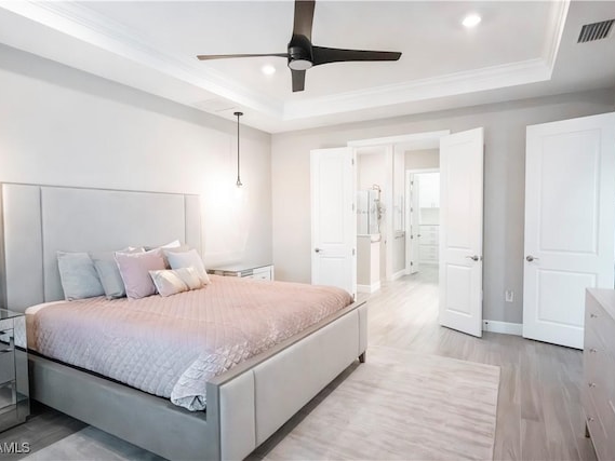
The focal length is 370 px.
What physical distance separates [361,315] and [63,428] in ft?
7.33

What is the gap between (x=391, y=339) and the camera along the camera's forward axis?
12.9ft

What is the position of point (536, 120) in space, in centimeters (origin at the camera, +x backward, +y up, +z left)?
(-399, 116, -241)

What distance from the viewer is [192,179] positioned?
435cm

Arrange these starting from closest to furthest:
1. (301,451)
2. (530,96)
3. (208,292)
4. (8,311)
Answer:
(301,451) < (8,311) < (208,292) < (530,96)

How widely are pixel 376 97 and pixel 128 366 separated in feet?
12.1

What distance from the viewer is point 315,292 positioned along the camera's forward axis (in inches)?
120

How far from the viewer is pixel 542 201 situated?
3.78m

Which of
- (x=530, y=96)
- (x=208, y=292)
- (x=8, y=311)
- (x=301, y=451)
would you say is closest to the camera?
(x=301, y=451)

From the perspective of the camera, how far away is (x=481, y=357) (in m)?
3.44

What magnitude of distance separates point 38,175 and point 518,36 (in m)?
3.97

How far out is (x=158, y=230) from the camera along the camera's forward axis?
381 cm

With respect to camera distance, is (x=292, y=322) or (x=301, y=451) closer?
(x=301, y=451)

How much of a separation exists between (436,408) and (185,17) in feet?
10.8

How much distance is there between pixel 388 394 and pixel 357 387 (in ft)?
0.80

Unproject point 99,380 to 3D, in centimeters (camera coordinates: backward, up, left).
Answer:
(-211, -85, 118)

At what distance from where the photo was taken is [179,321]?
219 cm

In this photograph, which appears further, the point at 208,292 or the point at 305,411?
the point at 208,292

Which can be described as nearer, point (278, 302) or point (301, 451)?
point (301, 451)

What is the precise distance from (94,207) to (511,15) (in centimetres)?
362

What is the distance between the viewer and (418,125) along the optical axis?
4.61 m

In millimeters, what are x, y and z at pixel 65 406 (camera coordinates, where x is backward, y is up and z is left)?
(-2242, -1066, 1465)

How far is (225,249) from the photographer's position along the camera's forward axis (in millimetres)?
4862
